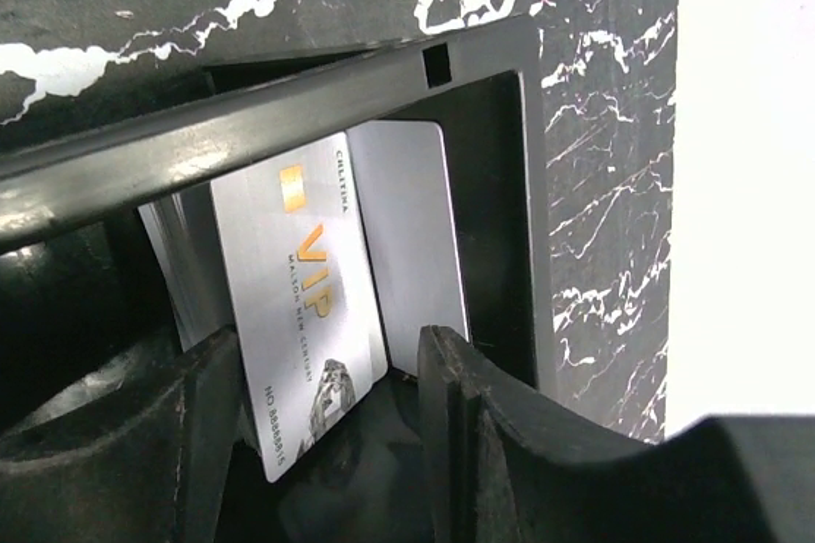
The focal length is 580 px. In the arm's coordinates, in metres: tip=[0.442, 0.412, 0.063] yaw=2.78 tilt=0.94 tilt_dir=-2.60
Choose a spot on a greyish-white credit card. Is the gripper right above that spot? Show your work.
Greyish-white credit card: at (294, 252)
Going straight down, the gripper lands at: (303, 323)
Offset right in the picture ≈ -0.002 m
Offset up in the picture ≈ 0.020 m
Picture right, in the arm's axes = (cos(yaw), sin(yaw)) = (cos(2.78), sin(2.78)) = (-0.935, 0.354)
Picture up, in the arm's axes = (-sin(yaw), cos(yaw)) = (-0.354, -0.935)
Move = offset right × picture right + offset up × picture up = -0.002 × (-0.935, 0.354) + 0.020 × (-0.354, -0.935) = (-0.005, -0.019) m
Target = tip + move = (0.442, 0.412) + (-0.005, -0.019) = (0.437, 0.393) m
Distance to move = √((-0.005)² + (-0.019)²) = 0.01965 m
Lined up (within 0.02 m)? 0.01965 < 0.02, so yes
